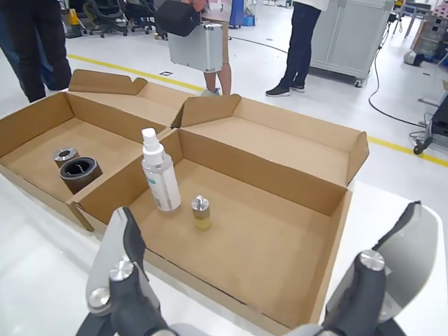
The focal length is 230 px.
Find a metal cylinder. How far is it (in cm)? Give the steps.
Pixel: (80, 171)
Endpoints: (64, 182), (94, 160)
Size in the image = √((94 − 64)² + (182 − 160)²) = 37 px
Physical size ≈ 5.0 cm
Depth = focal length × physical size ÷ size in the image = 230 × 5.0 ÷ 37 = 31.1 cm
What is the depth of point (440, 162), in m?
1.54
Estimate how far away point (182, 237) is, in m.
0.33
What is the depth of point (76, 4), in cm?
312.9
